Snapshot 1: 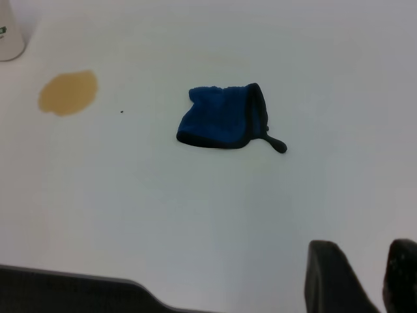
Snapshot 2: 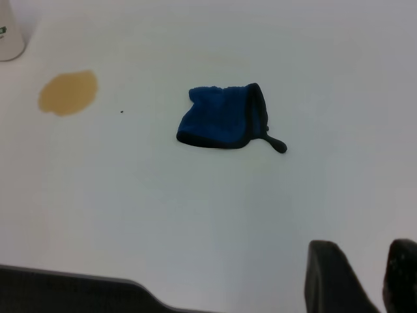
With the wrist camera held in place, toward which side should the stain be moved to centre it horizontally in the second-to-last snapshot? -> right
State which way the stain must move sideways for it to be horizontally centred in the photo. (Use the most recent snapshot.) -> right
